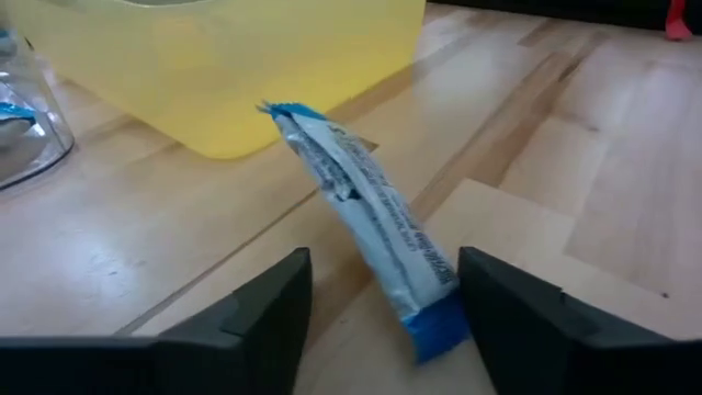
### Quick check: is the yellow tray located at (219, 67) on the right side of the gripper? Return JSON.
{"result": false}

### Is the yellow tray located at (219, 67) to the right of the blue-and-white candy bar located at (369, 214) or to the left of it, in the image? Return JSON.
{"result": "left"}

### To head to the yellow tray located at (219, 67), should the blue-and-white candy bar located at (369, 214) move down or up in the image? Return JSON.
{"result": "up"}

